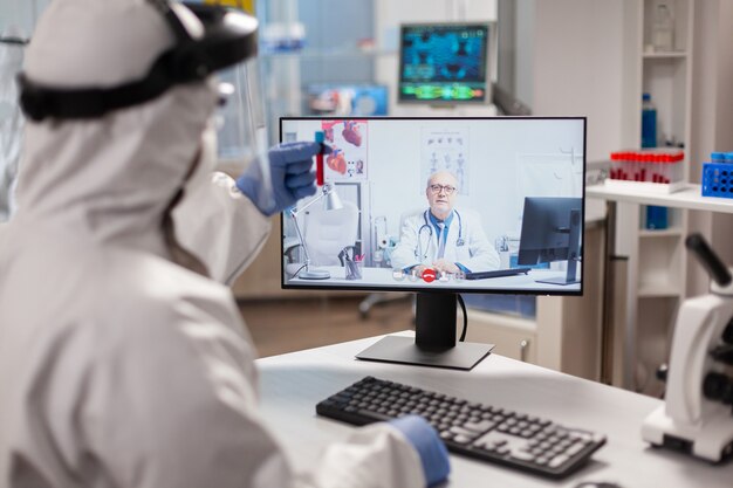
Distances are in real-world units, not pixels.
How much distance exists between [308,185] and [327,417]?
47 cm

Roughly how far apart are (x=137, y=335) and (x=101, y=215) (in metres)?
0.17

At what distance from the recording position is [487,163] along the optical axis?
173 centimetres

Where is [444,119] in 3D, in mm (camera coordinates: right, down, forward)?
(148, -237, 1746)

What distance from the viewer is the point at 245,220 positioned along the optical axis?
1780mm

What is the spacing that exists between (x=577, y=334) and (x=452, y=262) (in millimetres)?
1468

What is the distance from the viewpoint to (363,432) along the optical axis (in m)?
1.19

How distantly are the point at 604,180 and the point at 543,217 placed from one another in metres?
1.33

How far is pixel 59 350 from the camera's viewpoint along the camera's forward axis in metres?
0.92

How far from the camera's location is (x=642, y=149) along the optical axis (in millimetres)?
3170

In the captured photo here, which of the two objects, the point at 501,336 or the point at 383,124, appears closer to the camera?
the point at 383,124

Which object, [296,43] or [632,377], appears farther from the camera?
[296,43]

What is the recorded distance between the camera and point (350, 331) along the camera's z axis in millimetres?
4758

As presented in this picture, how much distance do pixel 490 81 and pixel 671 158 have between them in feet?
2.43

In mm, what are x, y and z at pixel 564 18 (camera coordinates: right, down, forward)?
(709, -807, 3270)

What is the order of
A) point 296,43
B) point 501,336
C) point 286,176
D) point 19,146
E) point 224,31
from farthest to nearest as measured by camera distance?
1. point 296,43
2. point 501,336
3. point 19,146
4. point 286,176
5. point 224,31

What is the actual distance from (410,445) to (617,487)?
286 millimetres

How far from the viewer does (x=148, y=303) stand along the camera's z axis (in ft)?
2.99

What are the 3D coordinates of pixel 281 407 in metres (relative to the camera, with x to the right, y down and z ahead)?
(-0.15, 0.28, 1.58)

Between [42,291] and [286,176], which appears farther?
[286,176]

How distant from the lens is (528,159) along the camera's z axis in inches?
67.7

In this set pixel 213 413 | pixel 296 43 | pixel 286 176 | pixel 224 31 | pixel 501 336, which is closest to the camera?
pixel 213 413

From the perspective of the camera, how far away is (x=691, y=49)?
320 centimetres
